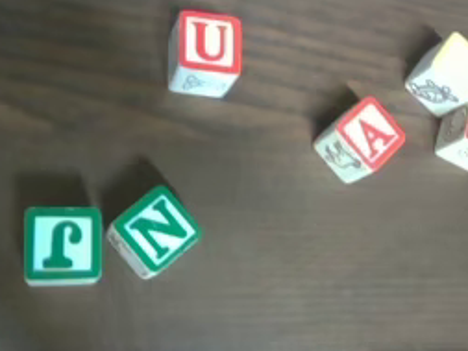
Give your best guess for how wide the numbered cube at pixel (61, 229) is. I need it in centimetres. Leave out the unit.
3.0
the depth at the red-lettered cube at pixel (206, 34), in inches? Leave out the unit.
11.3
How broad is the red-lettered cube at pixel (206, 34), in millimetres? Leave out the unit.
34
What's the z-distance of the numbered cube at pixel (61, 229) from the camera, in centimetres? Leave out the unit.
24.7
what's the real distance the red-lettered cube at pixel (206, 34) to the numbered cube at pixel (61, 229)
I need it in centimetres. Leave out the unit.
11.4
